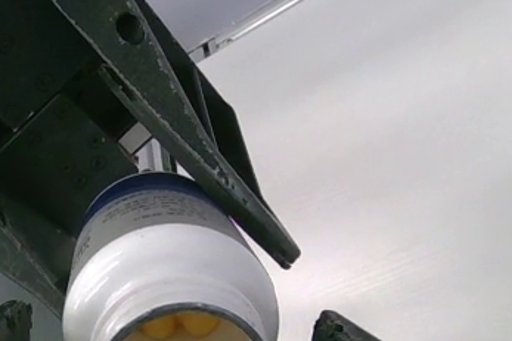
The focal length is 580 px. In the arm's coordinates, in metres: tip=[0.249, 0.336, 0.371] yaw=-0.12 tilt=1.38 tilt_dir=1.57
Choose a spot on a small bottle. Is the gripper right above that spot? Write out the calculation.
Small bottle: pixel (171, 307)
Spot straight below the gripper: (168, 318)
Error right in the picture ≈ 0.024 m
Error up in the picture ≈ -0.013 m
Picture right, in the arm's axes = (cos(yaw), sin(yaw)) = (cos(-0.12), sin(-0.12)) = (0.993, -0.120)
Picture up, in the arm's axes = (-sin(yaw), cos(yaw)) = (0.120, 0.993)
Move = error right × picture right + error up × picture up = 0.024 × (0.993, -0.120) + (-0.013) × (0.120, 0.993) = (0.022, -0.016) m
Target = tip + move = (0.249, 0.336) + (0.022, -0.016) = (0.271, 0.320) m
Distance to move = √(0.022² + (-0.016)²) = 0.027 m
Lined up (within 0.02 m)? 0.027 ≥ 0.02, so no
